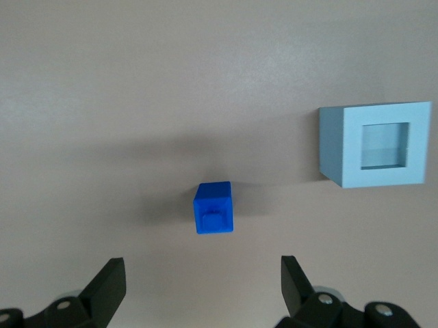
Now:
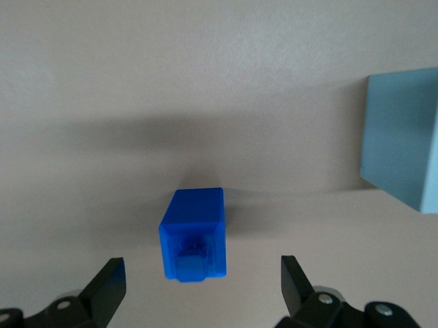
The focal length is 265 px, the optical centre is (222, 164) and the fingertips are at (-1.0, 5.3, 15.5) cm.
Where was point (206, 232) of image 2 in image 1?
[220, 204]
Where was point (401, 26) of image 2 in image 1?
[336, 78]
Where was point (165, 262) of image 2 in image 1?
[198, 222]
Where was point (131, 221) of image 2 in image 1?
[171, 204]
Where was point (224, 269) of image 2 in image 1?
[231, 226]
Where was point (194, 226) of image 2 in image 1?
[214, 200]
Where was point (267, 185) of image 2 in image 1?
[260, 179]
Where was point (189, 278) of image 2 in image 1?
[212, 230]
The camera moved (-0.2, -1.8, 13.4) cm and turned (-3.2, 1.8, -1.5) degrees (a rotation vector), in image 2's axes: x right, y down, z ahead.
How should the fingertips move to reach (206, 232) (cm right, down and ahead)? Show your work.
Same point in image 1: (220, 204)
Lens distortion: small
Corrected for the turn = (220, 204) rotated by (3.2, -1.8, 1.5) degrees = (211, 189)
Shift in y = 189 − 232 = -43 px
Pixels from centre = 189 − 164 = 25 px
Depth = (focal length × move down − pixels from centre × move ahead) ÷ shift = (265 × (-1.8) − 25 × 13.4) ÷ (-43) = (-477 − 335) ÷ (-43) = -812 ÷ (-43) = 18.9 cm
Right of the camera = (x − centre x) × depth ÷ focal length = (206 − 222) × 18.9 ÷ 265 = -1.1 cm
Down from the camera = (y − centre y) × depth ÷ focal length = (232 − 164) × 18.9 ÷ 265 = 4.8 cm
From the fingertips = (right, down, depth) − fingertips = (-1.1, 4.8, 18.9) − (-1.0, 5.3, 15.5) = (-0.1, -0.5, 3.4) cm
Between the fingers? no
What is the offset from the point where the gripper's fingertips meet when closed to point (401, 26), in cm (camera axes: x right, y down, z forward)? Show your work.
Same point in image 1: (336, 78)
Lens distortion: small
Corrected for the turn = (336, 78) rotated by (3.2, -1.8, 1.5) degrees = (331, 66)
Shift in x = 331 − 401 = -70 px
Pixels from centre = 331 − 222 = 109 px
Depth = (focal length × move right − pixels from centre × move ahead) ÷ shift = (265 × (-0.2) − 109 × 13.4) ÷ (-70) = (-53 − 1460.6) ÷ (-70) = -1513.6 ÷ (-70) = 21.6 cm
Right of the camera ≈ 14.8 cm
Down from the camera ≈ -11.4 cm
From the fingertips = (right, down, depth) − fingertips = (14.8, -11.4, 21.6) − (-1.0, 5.3, 15.5) = (15.8, -16.7, 6.1) cm
Between the fingers? no
